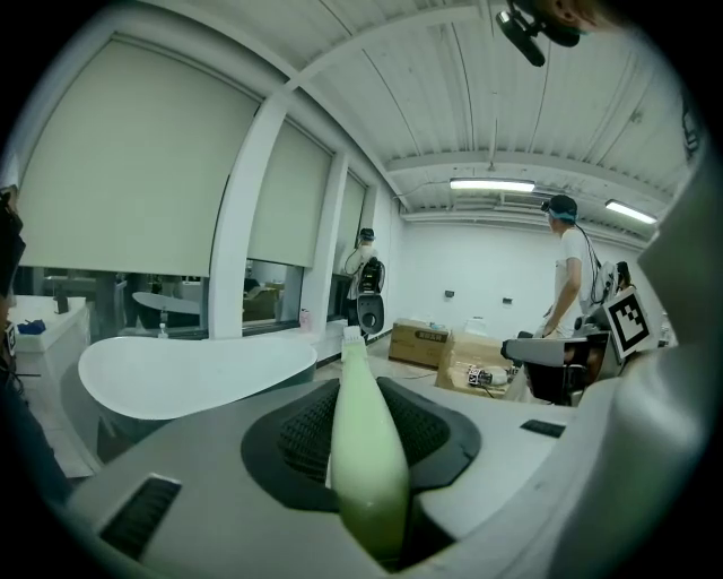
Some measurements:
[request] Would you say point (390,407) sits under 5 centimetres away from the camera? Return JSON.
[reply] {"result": false}
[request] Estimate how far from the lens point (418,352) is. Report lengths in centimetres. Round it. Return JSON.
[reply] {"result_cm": 220}
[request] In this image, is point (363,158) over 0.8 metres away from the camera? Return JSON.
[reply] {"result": true}
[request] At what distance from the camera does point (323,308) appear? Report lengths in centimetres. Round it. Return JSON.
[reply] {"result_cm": 182}
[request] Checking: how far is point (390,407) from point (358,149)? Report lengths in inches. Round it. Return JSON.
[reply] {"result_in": 105}
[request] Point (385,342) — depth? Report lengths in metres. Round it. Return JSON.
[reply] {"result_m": 3.08}
